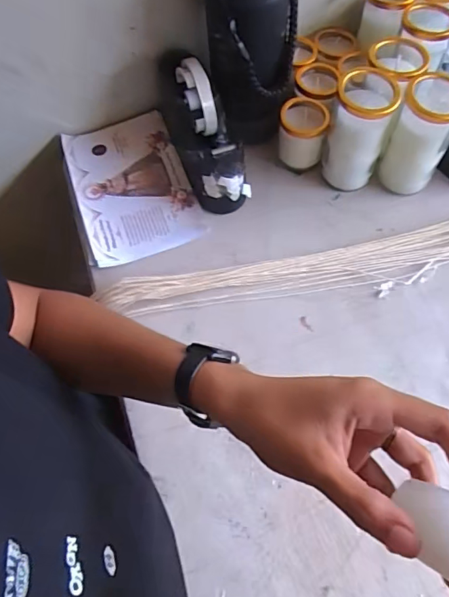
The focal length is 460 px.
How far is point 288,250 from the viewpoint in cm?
56.5

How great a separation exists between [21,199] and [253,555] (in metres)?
0.556

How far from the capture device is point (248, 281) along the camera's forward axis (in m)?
0.534

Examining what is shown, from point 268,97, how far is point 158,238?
217mm

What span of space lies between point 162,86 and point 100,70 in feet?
0.269

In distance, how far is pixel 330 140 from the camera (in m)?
0.535

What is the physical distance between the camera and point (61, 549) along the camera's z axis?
0.260m

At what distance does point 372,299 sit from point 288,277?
0.101 meters

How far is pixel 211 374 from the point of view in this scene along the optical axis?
306 mm

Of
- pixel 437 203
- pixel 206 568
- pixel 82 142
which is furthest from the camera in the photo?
pixel 82 142

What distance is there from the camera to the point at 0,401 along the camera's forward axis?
0.275 m

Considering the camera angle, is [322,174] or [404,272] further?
[322,174]

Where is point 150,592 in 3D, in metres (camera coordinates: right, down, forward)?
(-0.047, 0.194, 0.337)

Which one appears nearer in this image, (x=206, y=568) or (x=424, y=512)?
(x=424, y=512)

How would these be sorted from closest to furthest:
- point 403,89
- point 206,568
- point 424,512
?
point 424,512, point 206,568, point 403,89

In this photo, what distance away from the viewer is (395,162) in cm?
54.6

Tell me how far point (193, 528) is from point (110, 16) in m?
0.555

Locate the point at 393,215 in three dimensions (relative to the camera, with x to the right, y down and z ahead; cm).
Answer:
(21.8, -10.7, 56.9)

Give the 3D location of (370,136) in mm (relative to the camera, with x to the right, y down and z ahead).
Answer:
(165, -183, 494)

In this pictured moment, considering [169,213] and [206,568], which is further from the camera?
[169,213]

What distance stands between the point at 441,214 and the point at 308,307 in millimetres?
218

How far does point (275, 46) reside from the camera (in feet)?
1.693

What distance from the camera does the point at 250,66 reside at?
1.623 ft
